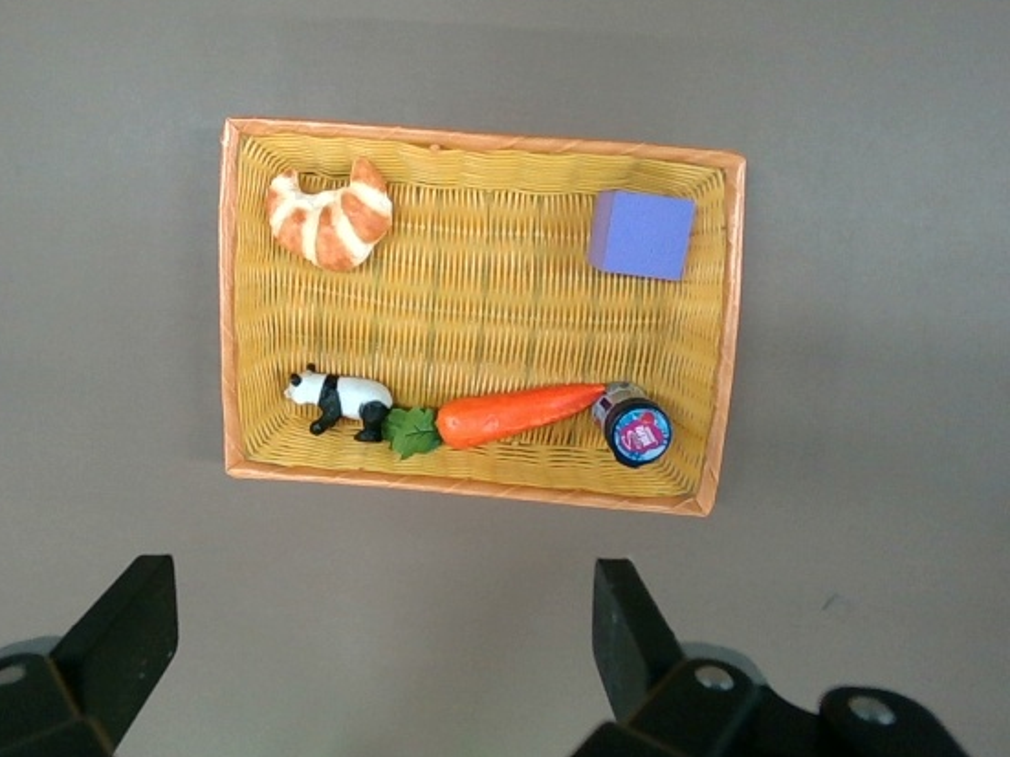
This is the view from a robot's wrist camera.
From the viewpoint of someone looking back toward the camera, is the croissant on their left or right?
right
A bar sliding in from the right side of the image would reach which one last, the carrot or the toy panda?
the toy panda
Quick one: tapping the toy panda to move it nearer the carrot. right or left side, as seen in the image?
left
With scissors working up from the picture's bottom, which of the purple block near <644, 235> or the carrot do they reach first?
the carrot
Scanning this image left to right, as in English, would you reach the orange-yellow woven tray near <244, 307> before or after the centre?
before
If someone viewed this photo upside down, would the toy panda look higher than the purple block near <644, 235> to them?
yes
